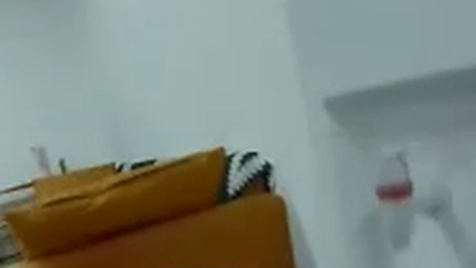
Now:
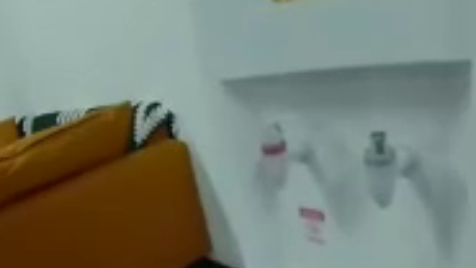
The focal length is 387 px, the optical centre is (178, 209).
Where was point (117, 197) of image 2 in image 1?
[201, 250]
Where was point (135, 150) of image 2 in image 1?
[226, 202]
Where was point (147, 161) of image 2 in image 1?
[238, 214]
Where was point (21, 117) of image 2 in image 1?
[121, 163]
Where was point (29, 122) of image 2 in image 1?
[127, 168]
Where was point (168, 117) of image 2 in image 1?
[265, 168]
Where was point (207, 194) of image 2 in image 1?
[303, 257]
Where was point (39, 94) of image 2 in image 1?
[139, 140]
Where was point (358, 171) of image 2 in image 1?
out of view
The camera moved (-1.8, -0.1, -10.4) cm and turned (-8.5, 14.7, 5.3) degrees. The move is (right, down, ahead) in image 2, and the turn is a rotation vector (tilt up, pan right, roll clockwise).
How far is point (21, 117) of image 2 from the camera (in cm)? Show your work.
In image 1: (121, 163)
Lens distortion: too large to triangulate
Depth by eye ≈ 232.1 cm
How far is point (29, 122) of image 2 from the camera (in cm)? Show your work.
In image 1: (127, 168)
Lens distortion: too large to triangulate
Depth by eye ≈ 211.9 cm
